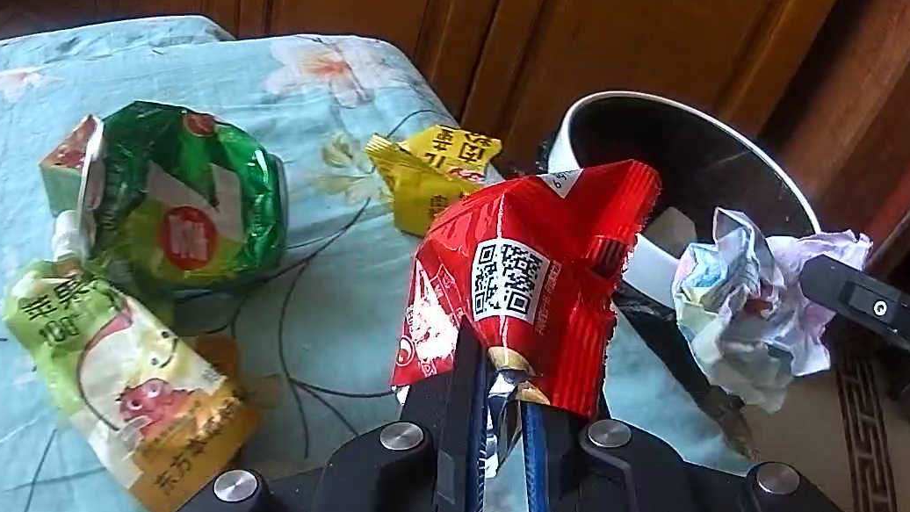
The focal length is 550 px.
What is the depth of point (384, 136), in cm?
32.7
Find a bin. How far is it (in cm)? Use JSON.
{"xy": [647, 263], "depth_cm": 27.9}
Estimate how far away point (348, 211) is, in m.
0.274
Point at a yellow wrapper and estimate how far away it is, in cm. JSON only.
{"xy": [441, 179], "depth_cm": 27.6}
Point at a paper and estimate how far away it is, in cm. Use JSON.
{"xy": [747, 310], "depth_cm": 18.7}
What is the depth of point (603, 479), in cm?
7.2
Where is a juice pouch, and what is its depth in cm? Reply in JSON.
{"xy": [134, 381], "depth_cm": 14.1}
